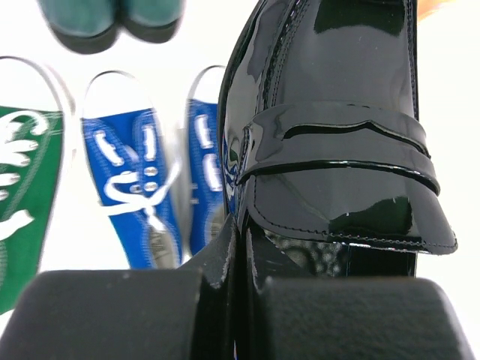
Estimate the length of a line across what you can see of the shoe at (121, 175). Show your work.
True size ≈ 7.8 cm
Edges: (95, 185), (165, 160)
Apparent size = √((165 − 95)² + (185 − 160)²) = 74 px
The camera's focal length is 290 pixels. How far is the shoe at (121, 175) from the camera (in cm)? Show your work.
Depth = focal length × true size / apparent size = 290 × 7.8 / 74 = 30.6 cm
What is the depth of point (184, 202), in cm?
36.1
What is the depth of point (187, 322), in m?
0.034
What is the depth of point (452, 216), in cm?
55.3
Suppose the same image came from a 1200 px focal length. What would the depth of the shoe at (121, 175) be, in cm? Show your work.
Depth = focal length × true size / apparent size = 1200 × 7.8 / 74 = 126.5 cm
